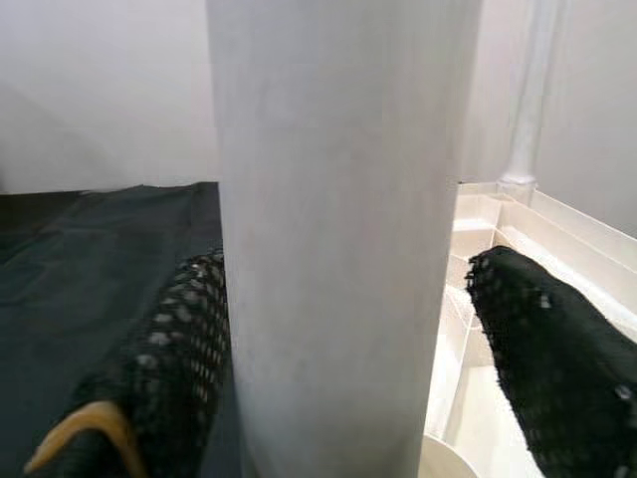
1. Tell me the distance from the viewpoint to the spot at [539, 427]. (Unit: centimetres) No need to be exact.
7 centimetres
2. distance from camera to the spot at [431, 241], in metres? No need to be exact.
0.07 metres
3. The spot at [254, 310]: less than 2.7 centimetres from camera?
no
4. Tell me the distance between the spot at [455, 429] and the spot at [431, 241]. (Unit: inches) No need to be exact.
7 inches
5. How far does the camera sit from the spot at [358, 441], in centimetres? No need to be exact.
7 centimetres
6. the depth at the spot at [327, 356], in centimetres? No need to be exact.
6 centimetres
